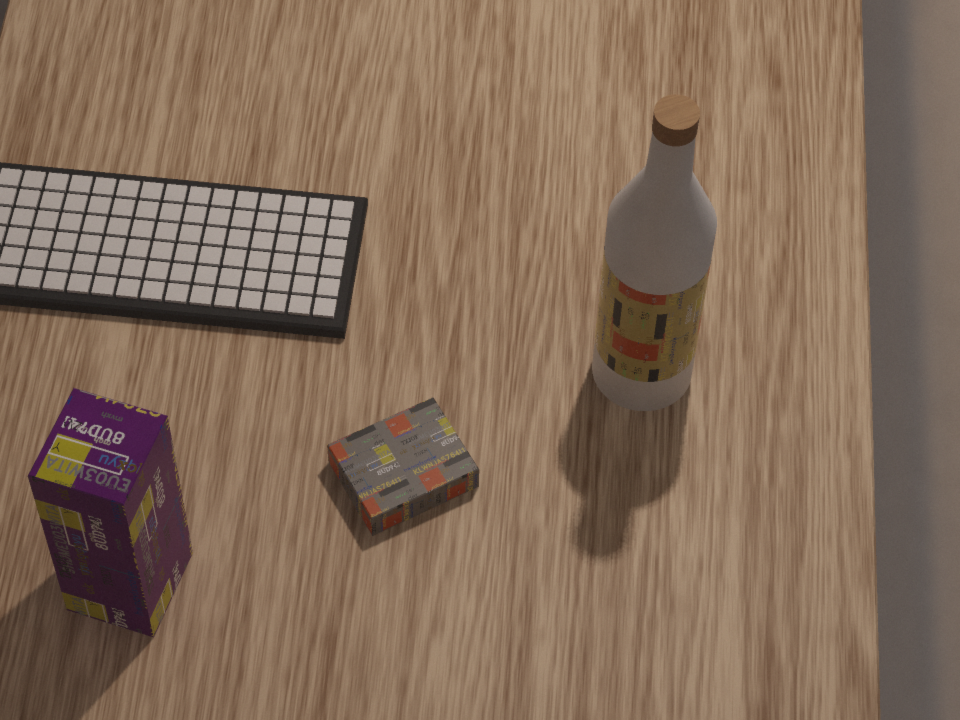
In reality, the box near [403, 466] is 9 centimetres wide.
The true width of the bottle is 7 centimetres.
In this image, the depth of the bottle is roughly 154 centimetres.
